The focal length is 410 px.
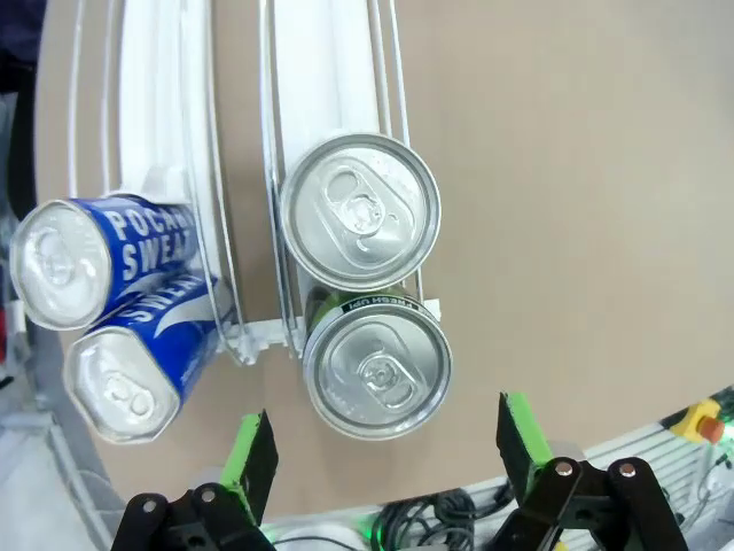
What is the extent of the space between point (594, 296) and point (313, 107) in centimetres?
26.9

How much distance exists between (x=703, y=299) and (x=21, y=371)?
5.929 ft

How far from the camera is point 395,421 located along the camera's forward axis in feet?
0.49

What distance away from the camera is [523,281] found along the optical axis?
30.7 centimetres

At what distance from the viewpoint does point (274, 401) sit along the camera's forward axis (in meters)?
0.30

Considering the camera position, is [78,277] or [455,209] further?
[455,209]

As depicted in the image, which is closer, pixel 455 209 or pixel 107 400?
pixel 107 400

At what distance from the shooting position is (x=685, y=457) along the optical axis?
58.4cm

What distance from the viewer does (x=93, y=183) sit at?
0.24 metres

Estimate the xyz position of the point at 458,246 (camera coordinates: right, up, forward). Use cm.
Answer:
(6.0, 3.7, 29.3)

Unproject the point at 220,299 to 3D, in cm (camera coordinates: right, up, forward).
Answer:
(-9.6, -0.1, 24.7)

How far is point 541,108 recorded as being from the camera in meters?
0.28

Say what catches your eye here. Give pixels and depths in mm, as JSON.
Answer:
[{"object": "black can", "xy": [376, 365], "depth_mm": 144}]

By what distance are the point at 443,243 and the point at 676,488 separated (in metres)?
0.75

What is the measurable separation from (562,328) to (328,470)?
225 mm

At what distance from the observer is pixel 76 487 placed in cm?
117.9

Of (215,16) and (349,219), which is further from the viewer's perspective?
(215,16)

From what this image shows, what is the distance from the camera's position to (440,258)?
293 mm
